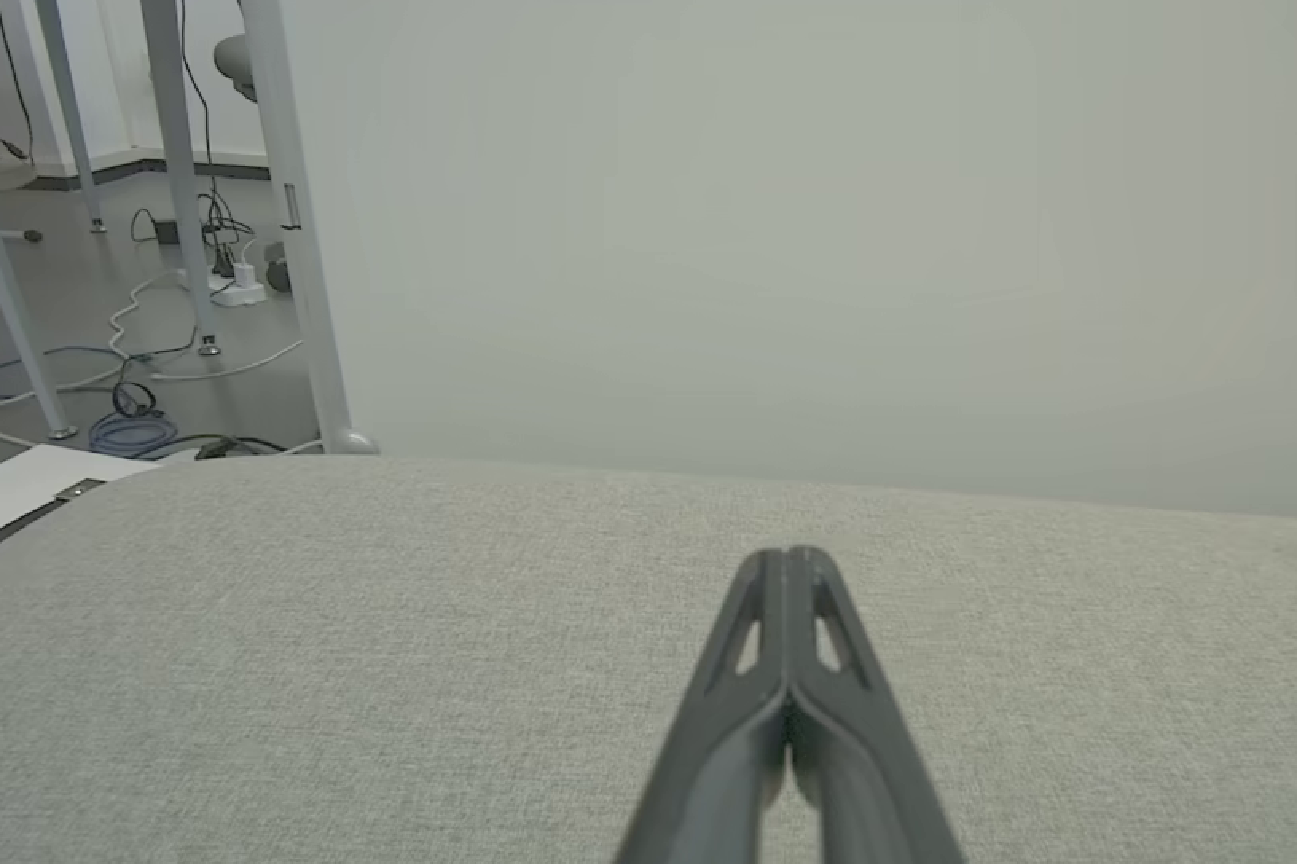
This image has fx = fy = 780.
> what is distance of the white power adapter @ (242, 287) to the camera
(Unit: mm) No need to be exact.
1659 millimetres.
